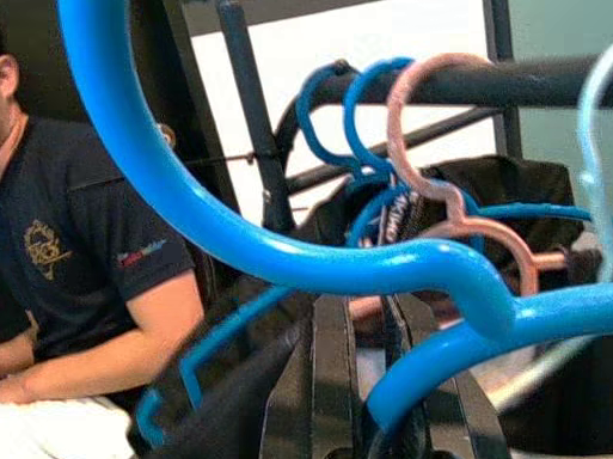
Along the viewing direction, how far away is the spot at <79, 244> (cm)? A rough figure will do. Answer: 70cm
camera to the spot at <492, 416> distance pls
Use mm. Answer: 70mm
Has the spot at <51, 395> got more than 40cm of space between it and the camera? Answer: Yes
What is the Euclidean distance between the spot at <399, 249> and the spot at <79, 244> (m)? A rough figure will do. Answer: 0.72m
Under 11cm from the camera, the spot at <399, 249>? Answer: Yes
